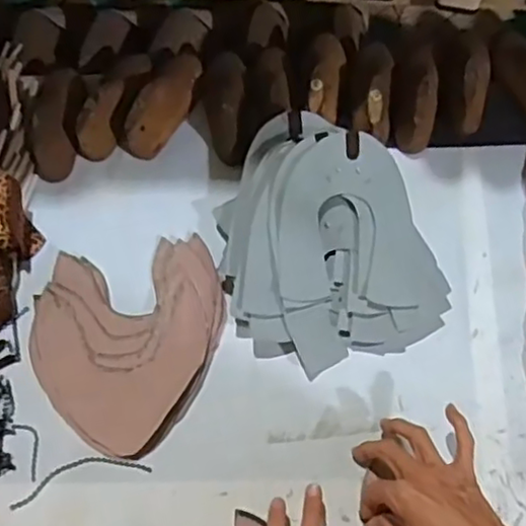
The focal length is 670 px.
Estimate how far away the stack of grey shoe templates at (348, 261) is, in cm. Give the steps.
Edges: (307, 112), (309, 379)
Physical size ≈ 26.4 cm
Size in pixels = √((309 − 307)² + (379 − 112)²) = 267 px
Depth = focal length × physical size ÷ size in pixels = 670 × 26.4 ÷ 267 = 66.2 cm
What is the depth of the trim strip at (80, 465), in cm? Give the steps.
Edges: (9, 506), (150, 467)
Physical size ≈ 13.9 cm
Size in pixels = √((150 − 9)² + (506 − 467)²) = 146 px
Depth = focal length × physical size ÷ size in pixels = 670 × 13.9 ÷ 146 = 63.8 cm
